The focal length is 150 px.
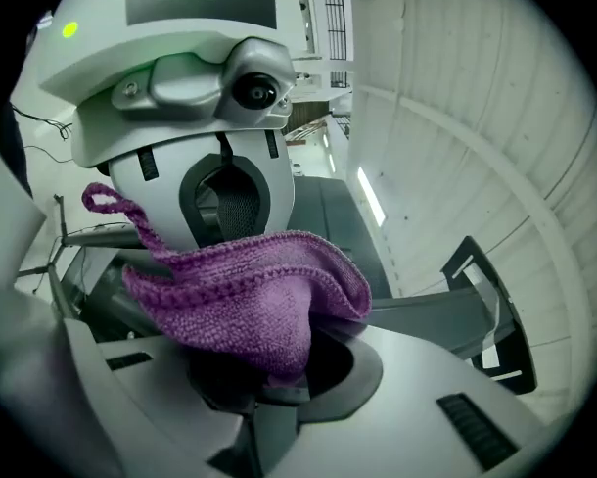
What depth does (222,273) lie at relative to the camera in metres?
0.07

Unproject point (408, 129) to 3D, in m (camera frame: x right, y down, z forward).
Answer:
(1.355, -1.308, 1.312)

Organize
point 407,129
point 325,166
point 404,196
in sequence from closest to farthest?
point 407,129
point 404,196
point 325,166

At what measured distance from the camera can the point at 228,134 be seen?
0.05m

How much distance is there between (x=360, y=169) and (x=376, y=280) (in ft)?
8.33

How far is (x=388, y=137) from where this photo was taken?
177.8 centimetres

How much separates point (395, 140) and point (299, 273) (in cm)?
248.0

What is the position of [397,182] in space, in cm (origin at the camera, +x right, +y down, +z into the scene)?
(142.9, -79.4, 182.6)

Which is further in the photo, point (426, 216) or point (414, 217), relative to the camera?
point (414, 217)

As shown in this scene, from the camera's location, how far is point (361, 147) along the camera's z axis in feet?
8.90

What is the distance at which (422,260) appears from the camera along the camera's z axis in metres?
1.47

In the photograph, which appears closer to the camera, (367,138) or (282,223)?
(282,223)

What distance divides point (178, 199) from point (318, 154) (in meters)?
5.71

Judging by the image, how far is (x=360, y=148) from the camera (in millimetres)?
2778

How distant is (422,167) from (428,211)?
0.50 meters

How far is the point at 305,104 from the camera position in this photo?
4.32 meters

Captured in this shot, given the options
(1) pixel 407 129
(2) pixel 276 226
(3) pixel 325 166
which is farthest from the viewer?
(3) pixel 325 166

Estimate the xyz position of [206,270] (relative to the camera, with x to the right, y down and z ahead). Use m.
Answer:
(-0.045, 0.016, 0.065)

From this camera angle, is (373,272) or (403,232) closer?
(373,272)

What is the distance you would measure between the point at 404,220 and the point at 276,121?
7.473 ft

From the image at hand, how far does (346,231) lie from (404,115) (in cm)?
213.3

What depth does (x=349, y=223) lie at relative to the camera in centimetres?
38.7

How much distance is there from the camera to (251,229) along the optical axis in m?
0.08
